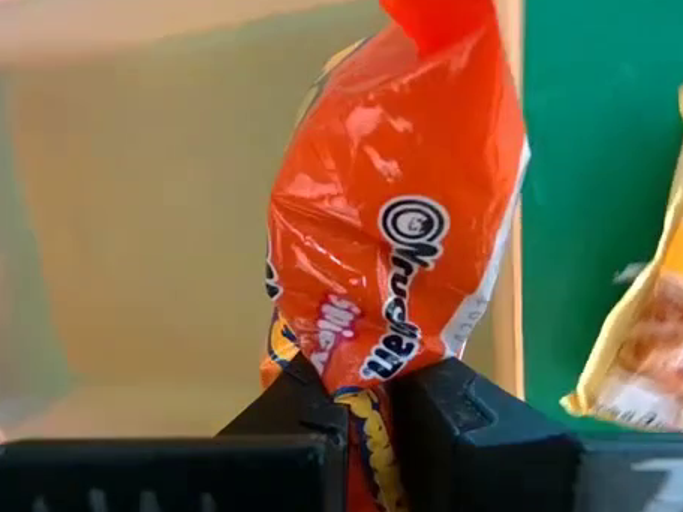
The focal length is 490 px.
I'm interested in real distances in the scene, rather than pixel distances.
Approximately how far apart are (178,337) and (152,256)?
0.044m

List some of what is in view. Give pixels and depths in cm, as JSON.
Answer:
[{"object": "red noodle packet", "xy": [399, 199], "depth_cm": 7.3}]

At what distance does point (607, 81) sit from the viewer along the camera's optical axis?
17.6cm

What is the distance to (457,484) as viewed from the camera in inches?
2.39

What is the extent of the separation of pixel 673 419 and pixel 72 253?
0.281 m

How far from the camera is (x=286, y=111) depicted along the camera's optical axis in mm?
210

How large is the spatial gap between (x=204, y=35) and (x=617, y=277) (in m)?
0.197

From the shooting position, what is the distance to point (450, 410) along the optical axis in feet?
0.216

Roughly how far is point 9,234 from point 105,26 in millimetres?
118

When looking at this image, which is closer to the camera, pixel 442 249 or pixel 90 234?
pixel 442 249

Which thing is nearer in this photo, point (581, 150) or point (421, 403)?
point (421, 403)

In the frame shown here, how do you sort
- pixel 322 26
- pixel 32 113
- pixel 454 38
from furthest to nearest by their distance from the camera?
pixel 32 113, pixel 322 26, pixel 454 38

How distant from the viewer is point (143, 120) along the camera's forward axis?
23.1 centimetres

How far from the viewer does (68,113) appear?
0.791ft

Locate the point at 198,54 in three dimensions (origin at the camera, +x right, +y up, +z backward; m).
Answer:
(-0.063, 0.089, -0.216)

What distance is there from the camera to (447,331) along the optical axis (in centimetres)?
8.1

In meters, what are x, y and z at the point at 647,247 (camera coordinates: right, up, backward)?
(0.114, 0.003, -0.184)

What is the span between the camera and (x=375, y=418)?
0.075 meters
